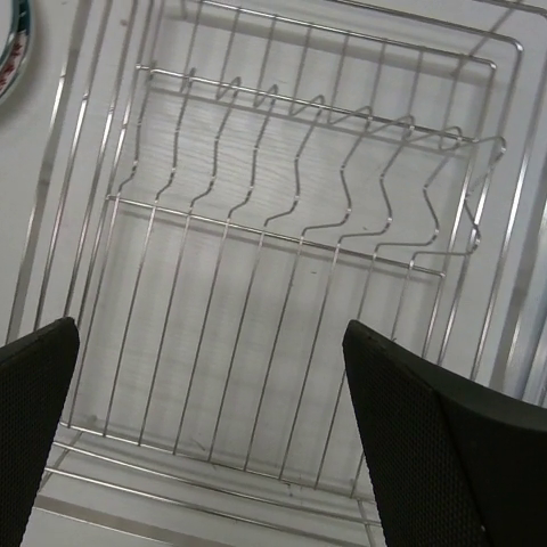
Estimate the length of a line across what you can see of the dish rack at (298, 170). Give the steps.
Actual span ≈ 41.6 cm
Edges: (39, 190), (510, 295)
Span in pixels = √((510 − 39)² + (295 − 190)²) = 483 px
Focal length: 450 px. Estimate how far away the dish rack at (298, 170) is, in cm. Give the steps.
Distance = focal length × actual span ÷ span in pixels = 450 × 41.6 ÷ 483 = 38.8 cm
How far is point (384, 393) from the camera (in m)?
0.111
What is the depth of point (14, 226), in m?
0.393
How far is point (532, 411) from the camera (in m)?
0.076
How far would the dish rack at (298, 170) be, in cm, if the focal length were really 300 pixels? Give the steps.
Distance = focal length × actual span ÷ span in pixels = 300 × 41.6 ÷ 483 = 25.8 cm
